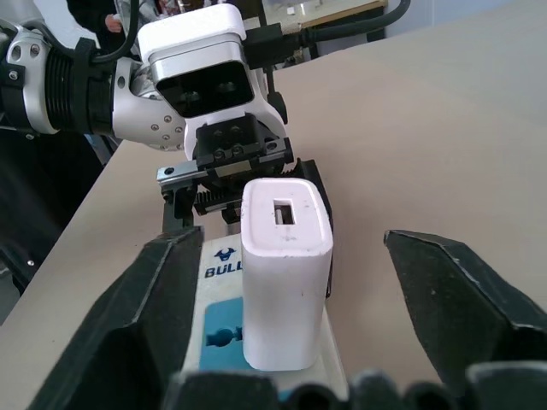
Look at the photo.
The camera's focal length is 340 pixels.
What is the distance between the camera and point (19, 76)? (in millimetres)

approximately 215 mm

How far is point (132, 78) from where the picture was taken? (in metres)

approximately 0.239 m

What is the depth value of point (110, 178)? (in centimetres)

approximately 38.8 cm

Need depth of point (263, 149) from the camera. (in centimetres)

approximately 18.3 cm

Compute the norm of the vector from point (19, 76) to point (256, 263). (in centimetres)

approximately 22.0 cm

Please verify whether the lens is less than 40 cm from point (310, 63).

nope

